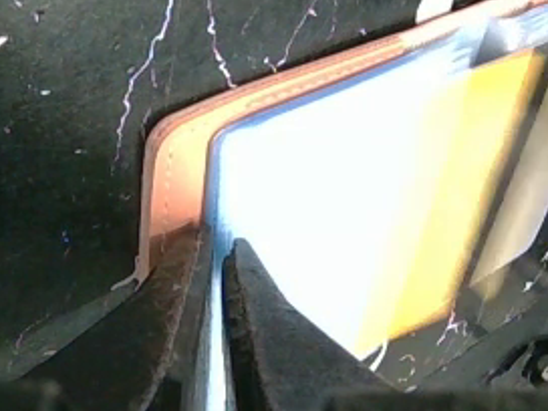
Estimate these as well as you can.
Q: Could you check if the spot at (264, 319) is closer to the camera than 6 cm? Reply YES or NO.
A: NO
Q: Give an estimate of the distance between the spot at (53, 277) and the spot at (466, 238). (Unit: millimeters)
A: 126 mm
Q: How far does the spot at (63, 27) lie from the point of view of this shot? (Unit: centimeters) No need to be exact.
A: 10 cm
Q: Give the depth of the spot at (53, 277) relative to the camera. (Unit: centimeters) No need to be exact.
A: 13 cm
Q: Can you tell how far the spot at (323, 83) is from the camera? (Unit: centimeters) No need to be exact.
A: 14 cm
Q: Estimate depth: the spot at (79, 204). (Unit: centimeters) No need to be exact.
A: 13 cm
